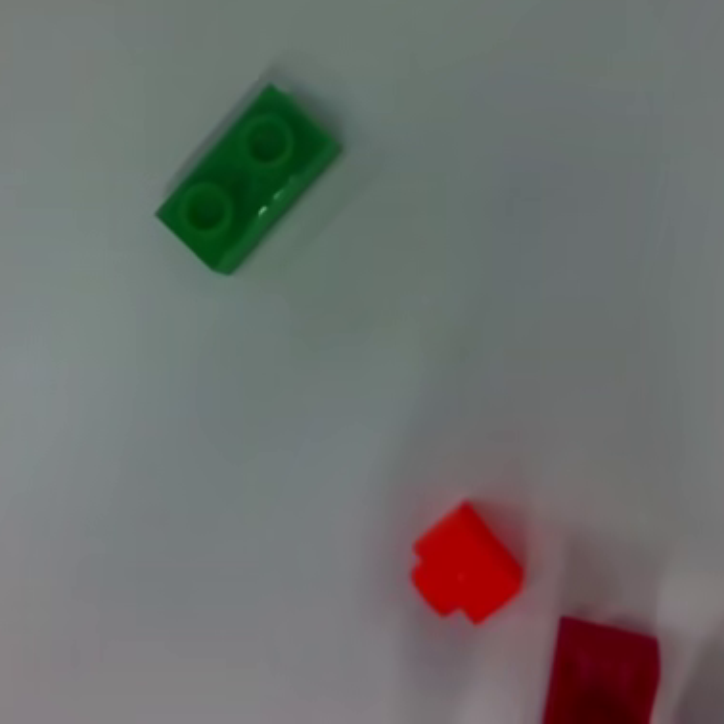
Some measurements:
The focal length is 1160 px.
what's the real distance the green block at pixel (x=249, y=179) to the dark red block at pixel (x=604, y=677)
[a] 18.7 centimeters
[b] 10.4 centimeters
b
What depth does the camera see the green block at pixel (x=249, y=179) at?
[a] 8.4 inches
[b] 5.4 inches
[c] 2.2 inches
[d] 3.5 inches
a
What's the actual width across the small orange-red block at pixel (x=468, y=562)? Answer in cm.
1.7 centimeters
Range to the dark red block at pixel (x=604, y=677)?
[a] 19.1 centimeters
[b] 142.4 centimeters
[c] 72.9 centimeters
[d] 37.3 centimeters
a
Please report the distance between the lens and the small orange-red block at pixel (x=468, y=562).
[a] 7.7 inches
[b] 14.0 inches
a
